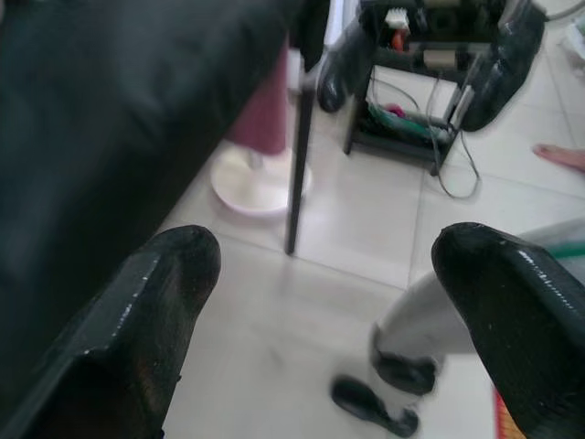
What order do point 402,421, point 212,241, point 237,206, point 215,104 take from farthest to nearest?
point 237,206 → point 402,421 → point 215,104 → point 212,241

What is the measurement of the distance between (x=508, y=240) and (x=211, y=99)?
19.9 cm

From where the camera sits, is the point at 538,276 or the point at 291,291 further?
the point at 291,291

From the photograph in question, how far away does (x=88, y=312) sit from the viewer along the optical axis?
62 mm

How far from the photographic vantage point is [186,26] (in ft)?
0.819

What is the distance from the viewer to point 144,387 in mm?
66

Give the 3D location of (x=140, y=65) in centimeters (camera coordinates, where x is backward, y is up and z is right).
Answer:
(-21.4, 8.8, -9.1)

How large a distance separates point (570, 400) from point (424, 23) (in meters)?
0.224

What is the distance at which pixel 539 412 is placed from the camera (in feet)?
0.219

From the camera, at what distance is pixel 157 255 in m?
0.077

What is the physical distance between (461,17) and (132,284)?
0.771 ft

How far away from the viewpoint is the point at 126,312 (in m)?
0.062

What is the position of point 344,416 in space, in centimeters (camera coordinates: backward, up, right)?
(-78.1, -41.9, 9.6)

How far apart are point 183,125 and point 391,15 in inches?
5.70

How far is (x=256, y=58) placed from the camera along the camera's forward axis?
30.1cm

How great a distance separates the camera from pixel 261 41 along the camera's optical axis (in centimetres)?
30.4

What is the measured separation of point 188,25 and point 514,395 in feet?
0.885

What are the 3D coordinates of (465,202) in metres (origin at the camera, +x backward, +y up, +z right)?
(-1.212, 0.050, 0.545)

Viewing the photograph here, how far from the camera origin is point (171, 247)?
8.1 centimetres

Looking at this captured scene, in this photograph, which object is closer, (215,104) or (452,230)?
(452,230)

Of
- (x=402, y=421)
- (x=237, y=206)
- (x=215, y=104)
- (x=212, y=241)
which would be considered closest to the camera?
(x=212, y=241)

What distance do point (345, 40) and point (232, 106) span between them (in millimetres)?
92
